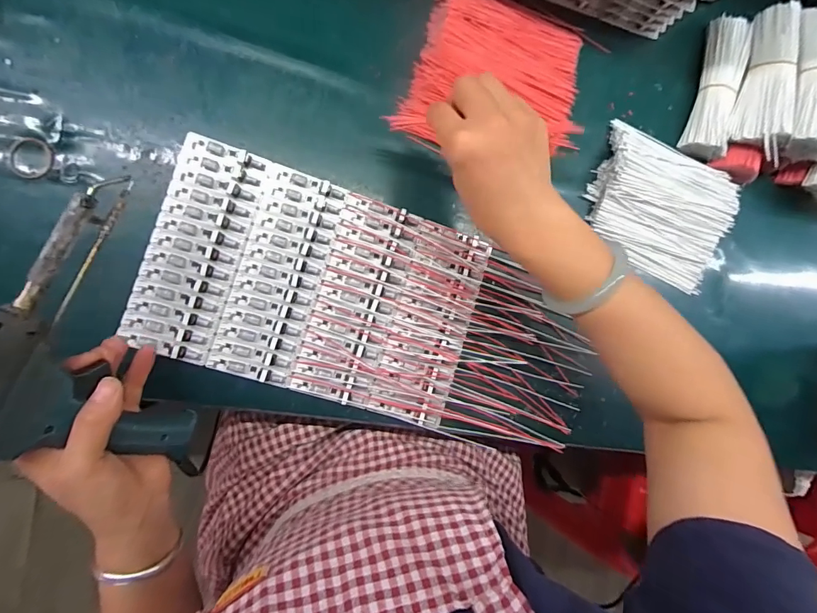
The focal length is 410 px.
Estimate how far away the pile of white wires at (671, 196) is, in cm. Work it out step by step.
Edges: (594, 170), (725, 236)
True size ~ 15.8 cm
Size in the image = sqrt((725 - 594)**2 + (236 - 170)**2) = 147 px
Distance = focal length * true size / size in the image = 410 * 15.8 / 147 = 44.1 cm
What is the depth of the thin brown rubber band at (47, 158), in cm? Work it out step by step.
Edges: (7, 158), (55, 158)
True size ~ 3.9 cm
Size in the image = 55 - 7 = 48 px
Distance = focal length * true size / size in the image = 410 * 3.9 / 48 = 33.3 cm
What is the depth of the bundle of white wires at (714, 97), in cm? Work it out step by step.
Edges: (734, 16), (698, 158)
True size ~ 16.1 cm
Size in the image = sqrt((734 - 698)**2 + (158 - 16)**2) = 146 px
Distance = focal length * true size / size in the image = 410 * 16.1 / 146 = 45.2 cm
